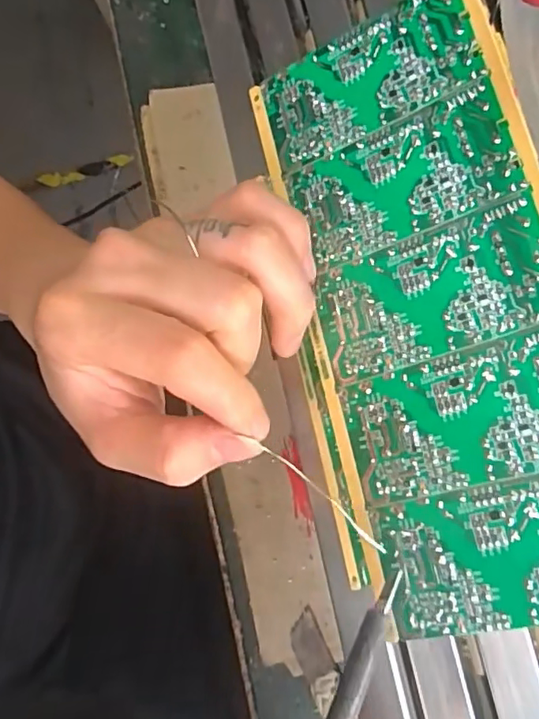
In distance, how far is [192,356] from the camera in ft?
0.546

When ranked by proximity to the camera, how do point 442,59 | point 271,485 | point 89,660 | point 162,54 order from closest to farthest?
point 442,59 < point 271,485 < point 162,54 < point 89,660

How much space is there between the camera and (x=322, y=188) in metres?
0.208

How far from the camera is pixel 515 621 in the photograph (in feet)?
0.538

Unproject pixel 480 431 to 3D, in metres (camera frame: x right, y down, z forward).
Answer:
(0.069, 0.023, 0.172)

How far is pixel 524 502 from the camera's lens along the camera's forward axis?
0.163 m

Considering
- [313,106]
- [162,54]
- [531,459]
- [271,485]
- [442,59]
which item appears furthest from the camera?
[162,54]

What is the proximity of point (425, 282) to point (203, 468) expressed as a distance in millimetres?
98

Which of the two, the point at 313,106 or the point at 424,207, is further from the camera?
the point at 313,106

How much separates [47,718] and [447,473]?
1230 mm

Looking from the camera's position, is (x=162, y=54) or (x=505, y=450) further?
(x=162, y=54)

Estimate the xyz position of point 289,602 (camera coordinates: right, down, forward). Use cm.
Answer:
(1.4, 13.9, 32.4)

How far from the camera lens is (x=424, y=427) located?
0.183 m

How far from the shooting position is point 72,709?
1135 millimetres

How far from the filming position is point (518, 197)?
0.167 metres

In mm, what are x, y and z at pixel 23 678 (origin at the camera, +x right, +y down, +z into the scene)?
(-186, 247, 474)

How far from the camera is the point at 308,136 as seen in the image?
212 millimetres

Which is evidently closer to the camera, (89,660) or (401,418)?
(401,418)

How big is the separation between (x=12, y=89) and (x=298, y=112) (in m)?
1.562

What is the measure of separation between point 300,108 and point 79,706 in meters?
1.242

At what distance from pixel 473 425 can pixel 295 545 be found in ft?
0.606

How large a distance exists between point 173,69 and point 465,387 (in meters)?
0.329

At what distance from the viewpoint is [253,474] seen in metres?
0.337
